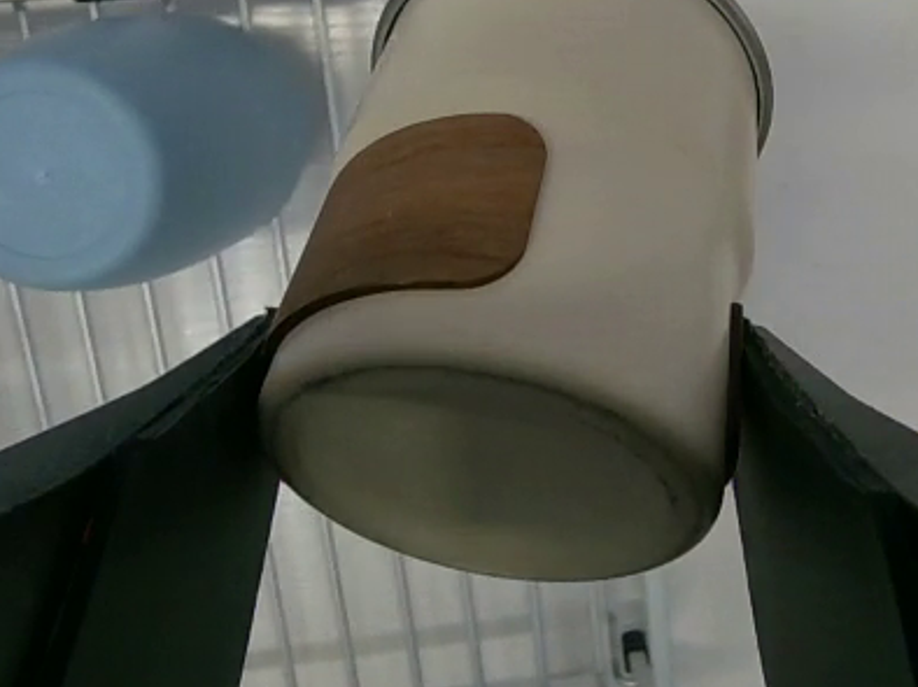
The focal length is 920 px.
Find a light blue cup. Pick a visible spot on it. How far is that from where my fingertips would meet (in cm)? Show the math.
Where the fingertips would meet: at (512, 340), depth ≈ 14.9 cm
Light blue cup: at (110, 154), depth ≈ 19.9 cm
Forward = object depth − fingertip depth = 19.9 − 14.9 = 5.0 cm
Right of the fingertips ≈ -9.0 cm
Down from the fingertips ≈ -3.5 cm
Straight-line distance = √(forward² + right² + down²) = √(5.0² + (-9.0)² + (-3.5)²) = 10.9 cm
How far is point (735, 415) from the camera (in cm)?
12.2
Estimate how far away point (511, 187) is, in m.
0.12
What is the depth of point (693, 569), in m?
0.40
